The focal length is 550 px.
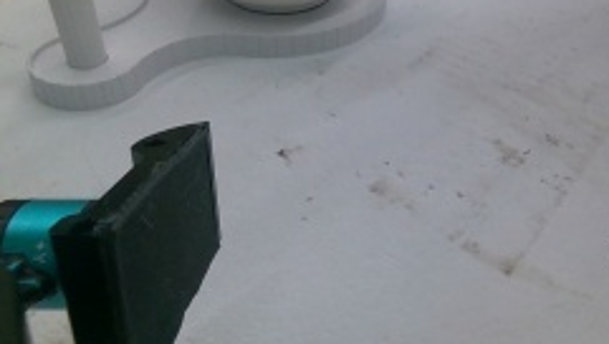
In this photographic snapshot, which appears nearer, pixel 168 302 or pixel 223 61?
pixel 168 302

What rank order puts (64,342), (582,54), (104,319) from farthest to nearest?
(582,54) > (64,342) > (104,319)

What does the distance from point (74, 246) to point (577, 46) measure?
0.381 m

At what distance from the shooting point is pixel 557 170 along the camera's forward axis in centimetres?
27.2

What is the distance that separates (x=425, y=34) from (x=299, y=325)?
0.240 meters

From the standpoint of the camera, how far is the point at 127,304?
7.8cm

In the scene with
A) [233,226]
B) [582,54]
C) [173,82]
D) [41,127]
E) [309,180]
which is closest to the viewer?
[233,226]

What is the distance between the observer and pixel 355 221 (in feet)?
0.805

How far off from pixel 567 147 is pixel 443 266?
0.377 feet

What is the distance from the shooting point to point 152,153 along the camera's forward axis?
0.098 m

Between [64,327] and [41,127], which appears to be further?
[41,127]

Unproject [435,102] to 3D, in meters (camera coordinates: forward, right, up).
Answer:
(0.313, 0.077, 0.041)

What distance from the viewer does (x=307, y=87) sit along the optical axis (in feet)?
1.057

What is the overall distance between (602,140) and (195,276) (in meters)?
0.267

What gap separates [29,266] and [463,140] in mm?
243

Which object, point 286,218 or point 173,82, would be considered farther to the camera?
point 173,82

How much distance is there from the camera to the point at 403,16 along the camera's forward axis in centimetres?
39.2

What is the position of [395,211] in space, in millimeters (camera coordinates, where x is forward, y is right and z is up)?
(251, 42, -18)

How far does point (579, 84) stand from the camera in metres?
0.331

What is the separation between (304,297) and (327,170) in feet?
0.241

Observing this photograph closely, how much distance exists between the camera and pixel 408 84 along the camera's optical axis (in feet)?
1.070

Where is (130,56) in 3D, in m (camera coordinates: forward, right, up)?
(0.318, -0.096, 0.065)

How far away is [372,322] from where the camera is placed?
0.685 ft
